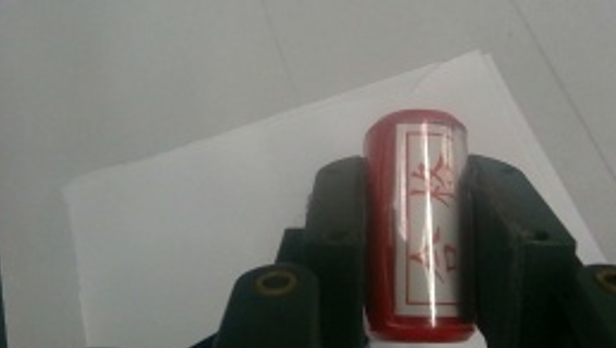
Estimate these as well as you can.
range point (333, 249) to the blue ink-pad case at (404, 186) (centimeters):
can't see any blue ink-pad case
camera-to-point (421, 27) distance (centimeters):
19.3
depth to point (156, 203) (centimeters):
17.6
